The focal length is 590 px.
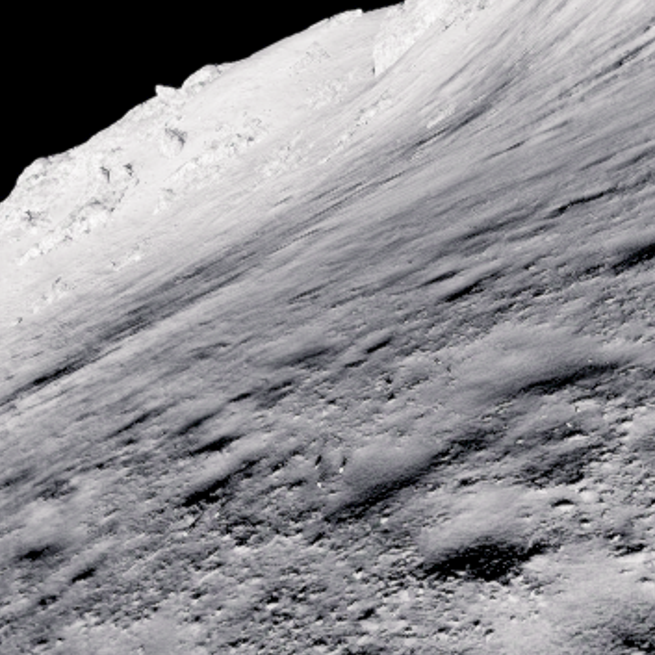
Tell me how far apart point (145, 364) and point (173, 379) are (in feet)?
10.6

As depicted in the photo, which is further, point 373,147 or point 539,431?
point 373,147

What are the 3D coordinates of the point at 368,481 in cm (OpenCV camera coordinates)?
(30, 123, 480)

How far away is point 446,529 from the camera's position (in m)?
3.87

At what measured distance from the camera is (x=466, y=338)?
255 inches

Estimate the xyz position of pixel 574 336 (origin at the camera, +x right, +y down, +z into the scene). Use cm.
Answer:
(214, 8, 547)

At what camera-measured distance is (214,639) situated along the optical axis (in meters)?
3.84

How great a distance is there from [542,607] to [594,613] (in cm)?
24

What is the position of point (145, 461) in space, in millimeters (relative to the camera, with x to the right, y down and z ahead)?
(-2425, 1764, 7619)

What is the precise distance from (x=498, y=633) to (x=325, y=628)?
1.02 m

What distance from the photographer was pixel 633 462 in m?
3.74

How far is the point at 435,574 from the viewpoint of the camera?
3.56 m

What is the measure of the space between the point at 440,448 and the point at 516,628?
1.83 meters

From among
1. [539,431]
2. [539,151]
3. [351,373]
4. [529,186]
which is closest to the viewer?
[539,431]

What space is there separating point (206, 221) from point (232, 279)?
2547cm

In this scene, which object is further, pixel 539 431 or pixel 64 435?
pixel 64 435

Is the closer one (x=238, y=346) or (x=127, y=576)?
(x=127, y=576)

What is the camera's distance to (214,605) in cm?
417

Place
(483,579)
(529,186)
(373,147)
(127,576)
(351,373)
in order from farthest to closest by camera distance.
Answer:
1. (373,147)
2. (529,186)
3. (351,373)
4. (127,576)
5. (483,579)

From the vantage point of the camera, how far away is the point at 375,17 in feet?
214

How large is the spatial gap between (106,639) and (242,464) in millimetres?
2182

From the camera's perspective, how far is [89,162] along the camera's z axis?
68718mm

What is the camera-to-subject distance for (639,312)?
5367mm
